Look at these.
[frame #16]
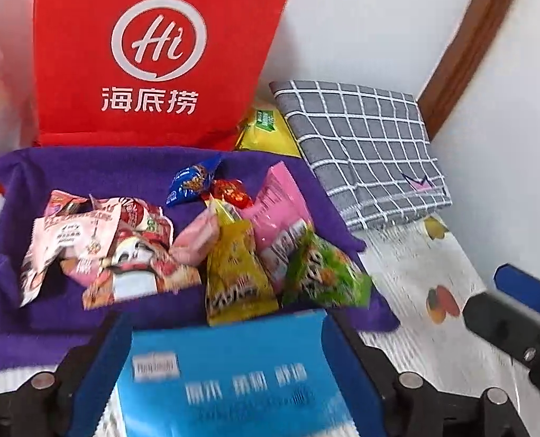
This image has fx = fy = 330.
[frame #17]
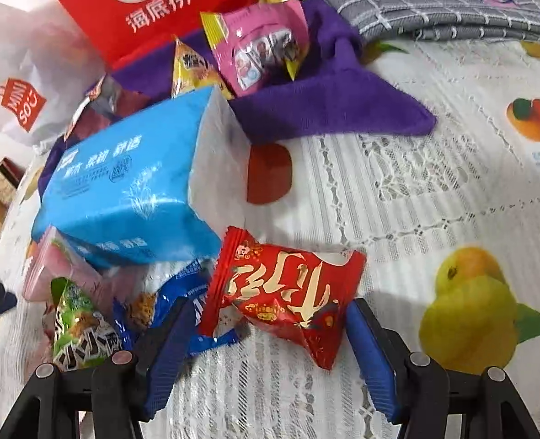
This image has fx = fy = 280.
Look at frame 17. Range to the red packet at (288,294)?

Approx. 11.0 cm.

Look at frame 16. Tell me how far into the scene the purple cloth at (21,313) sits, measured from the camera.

Approx. 18.1 cm.

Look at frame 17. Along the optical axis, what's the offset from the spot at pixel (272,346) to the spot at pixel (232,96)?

Approx. 8.7 cm.

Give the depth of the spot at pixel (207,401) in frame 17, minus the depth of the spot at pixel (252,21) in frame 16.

-14.9 cm.

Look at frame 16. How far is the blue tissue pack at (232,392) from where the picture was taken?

Approx. 16.6 cm.

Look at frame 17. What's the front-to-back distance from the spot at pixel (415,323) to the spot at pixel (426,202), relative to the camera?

Approx. 2.7 cm.

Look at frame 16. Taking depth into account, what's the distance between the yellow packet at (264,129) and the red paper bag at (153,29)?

Approx. 20.1 cm.

